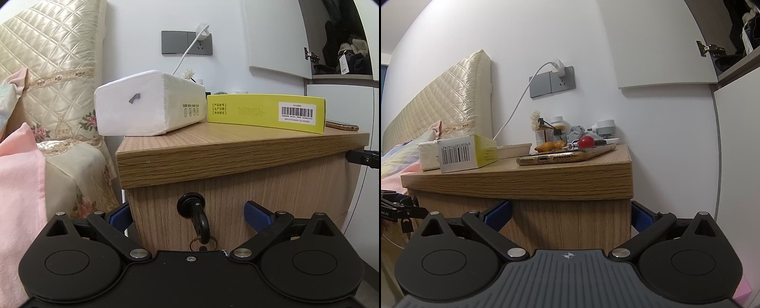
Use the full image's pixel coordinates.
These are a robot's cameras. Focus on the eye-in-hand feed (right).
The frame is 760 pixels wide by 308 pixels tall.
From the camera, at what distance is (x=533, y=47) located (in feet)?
1.97

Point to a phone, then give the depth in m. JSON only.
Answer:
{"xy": [568, 156], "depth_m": 0.140}

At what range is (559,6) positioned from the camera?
0.54 metres

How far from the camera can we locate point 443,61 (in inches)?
30.38

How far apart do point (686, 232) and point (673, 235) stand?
16 mm

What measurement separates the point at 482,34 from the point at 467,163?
87.8 centimetres

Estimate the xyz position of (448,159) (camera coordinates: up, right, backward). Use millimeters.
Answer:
(-1, -140, -175)

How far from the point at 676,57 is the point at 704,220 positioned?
0.57 meters

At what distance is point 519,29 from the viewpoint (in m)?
0.61

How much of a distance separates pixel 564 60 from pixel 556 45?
76mm

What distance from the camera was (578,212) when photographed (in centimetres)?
13.1

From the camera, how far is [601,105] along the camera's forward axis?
1.806 feet

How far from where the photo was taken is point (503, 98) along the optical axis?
2.180ft

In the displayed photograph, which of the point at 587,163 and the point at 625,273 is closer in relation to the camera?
the point at 625,273

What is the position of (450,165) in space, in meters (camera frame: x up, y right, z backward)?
(-0.008, -0.138, -0.176)

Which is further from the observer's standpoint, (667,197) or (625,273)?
(667,197)

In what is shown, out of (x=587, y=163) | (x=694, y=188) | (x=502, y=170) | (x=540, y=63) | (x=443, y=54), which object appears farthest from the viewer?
(x=443, y=54)

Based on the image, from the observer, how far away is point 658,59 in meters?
0.45
